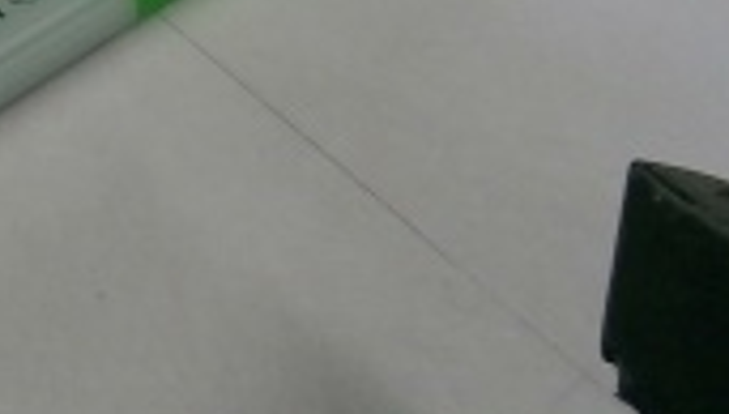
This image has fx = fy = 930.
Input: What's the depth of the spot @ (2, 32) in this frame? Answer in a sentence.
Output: Seen from the camera, the spot @ (2, 32) lies at a depth of 0.166 m.
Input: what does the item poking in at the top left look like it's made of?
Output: Plastic, by the look of it.
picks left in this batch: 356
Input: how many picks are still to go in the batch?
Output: 356 picks
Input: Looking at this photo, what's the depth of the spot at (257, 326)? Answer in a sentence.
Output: The distance from the camera to the spot at (257, 326) comes out to 0.157 m.
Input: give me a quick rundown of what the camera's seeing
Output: A mostly bare, pale grey surface with a thin dark line running diagonally across it. Part of a whitish object with a green section shows in the top left corner, and a dark, blocky shape that may be a gripper finger comes in from the right. The image is a bit blurry.
